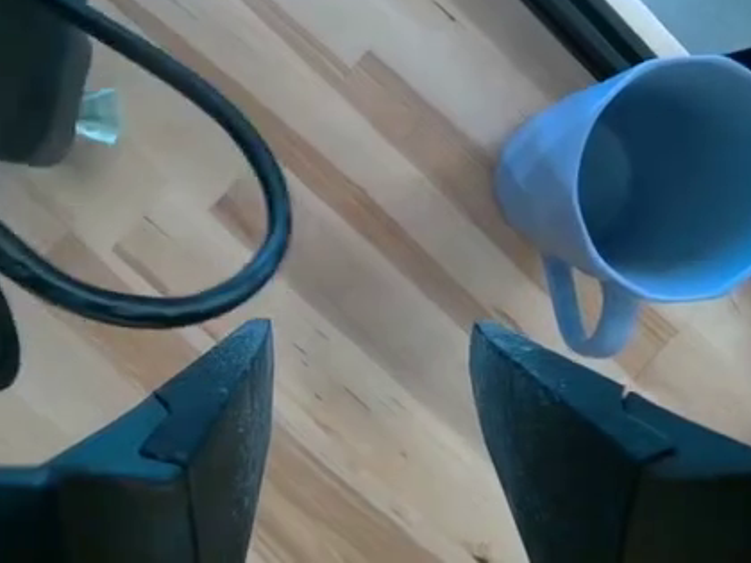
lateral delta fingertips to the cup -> 14.0 cm right
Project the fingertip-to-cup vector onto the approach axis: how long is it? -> 16.8 cm
